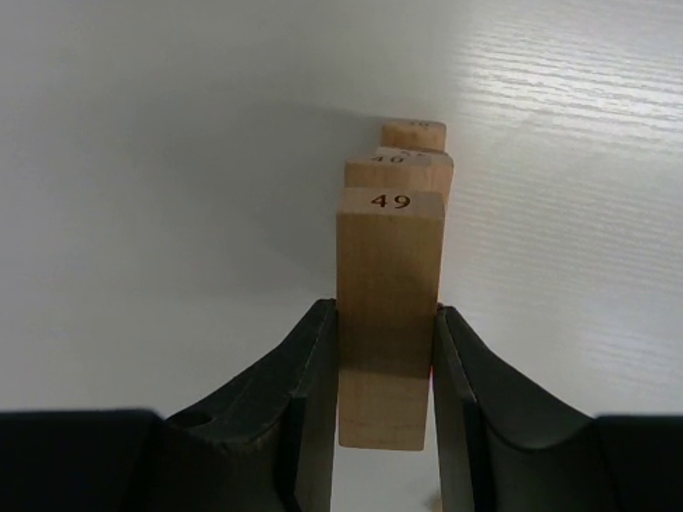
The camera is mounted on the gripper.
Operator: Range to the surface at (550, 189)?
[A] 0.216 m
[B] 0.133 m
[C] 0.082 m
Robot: [A] 0.216 m
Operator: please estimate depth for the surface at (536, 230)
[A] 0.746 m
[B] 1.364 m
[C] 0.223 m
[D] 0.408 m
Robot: [C] 0.223 m
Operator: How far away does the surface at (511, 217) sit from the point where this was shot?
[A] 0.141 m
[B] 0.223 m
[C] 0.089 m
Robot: [B] 0.223 m
